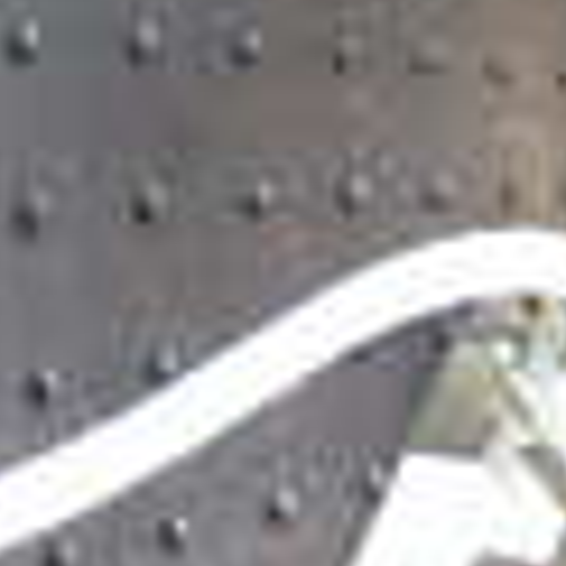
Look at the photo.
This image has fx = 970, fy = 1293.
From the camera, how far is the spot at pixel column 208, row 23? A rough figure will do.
approx. 0.20 m
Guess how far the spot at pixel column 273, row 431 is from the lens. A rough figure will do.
approx. 0.20 m
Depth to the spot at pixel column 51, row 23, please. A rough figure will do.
approx. 0.18 m
